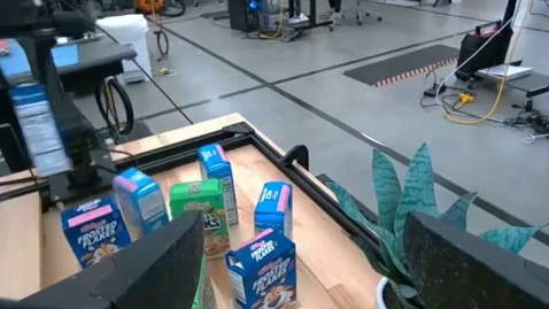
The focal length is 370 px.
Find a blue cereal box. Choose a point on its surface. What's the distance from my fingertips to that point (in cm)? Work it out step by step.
Where the fingertips would meet: pixel (306, 226), depth ≈ 10.9 cm
Blue cereal box: pixel (260, 264), depth ≈ 41.0 cm
Forward = object depth - fingertip depth = 41.0 - 10.9 = 30.1 cm
Right of the fingertips ≈ -2.2 cm
Down from the fingertips ≈ 9.3 cm
Distance = √(forward² + right² + down²) = √(30.1² + (-2.2)² + 9.3²) = 31.6 cm
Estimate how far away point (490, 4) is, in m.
5.78
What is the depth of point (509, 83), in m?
3.07
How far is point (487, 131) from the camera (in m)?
2.64
